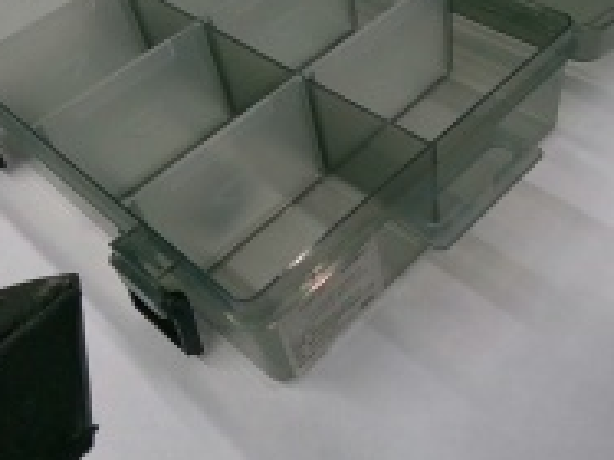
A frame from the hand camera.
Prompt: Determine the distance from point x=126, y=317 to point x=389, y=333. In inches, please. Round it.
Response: 3

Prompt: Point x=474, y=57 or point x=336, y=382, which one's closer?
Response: point x=336, y=382

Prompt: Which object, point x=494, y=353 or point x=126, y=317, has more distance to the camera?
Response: point x=126, y=317

